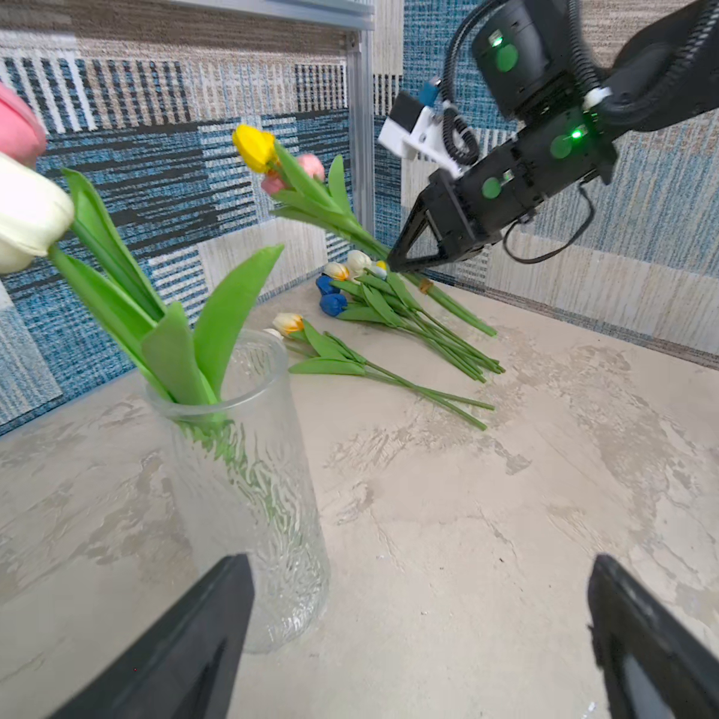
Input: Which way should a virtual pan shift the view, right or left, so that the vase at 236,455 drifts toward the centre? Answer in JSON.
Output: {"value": "left"}
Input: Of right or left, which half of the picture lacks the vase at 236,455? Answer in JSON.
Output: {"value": "right"}
